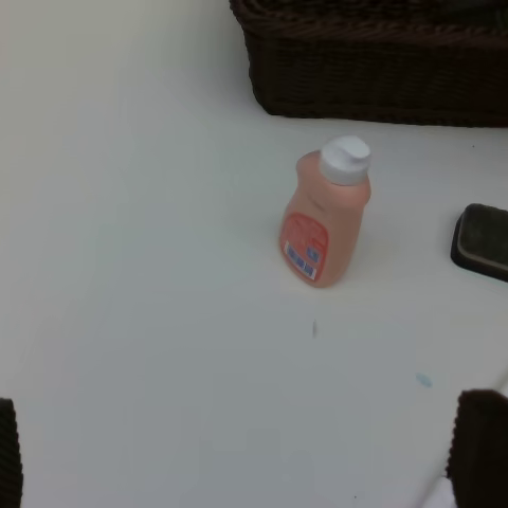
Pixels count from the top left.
Should the hand be moved left or right to match up with the bottle? Tell me briefly. Answer: From the hand's current position, the bottle is to the right.
Quick check: fingertips to the bottle, along the approach axis, how far? Tell me briefly. Answer: To be level with the bottle, the gripper must still advance 25.6 centimeters.
